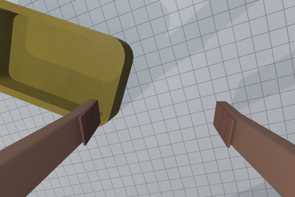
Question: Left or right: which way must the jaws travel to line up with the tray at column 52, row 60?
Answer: It's left for the tray at column 52, row 60.

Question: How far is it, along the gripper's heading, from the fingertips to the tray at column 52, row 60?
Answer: About 3.6 cm.

